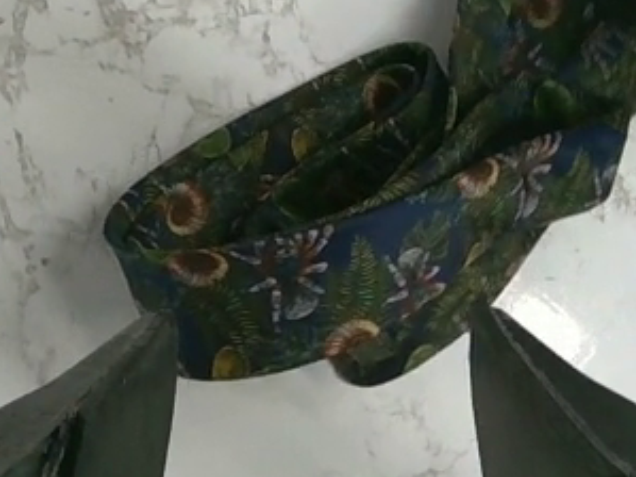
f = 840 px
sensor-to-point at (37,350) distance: 11.5 in
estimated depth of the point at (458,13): 12.7 in
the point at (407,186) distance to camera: 10.9 in
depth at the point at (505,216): 10.5 in
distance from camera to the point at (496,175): 10.2 in
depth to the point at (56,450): 3.4 in
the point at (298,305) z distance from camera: 9.5 in
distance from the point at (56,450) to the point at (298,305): 6.1 in
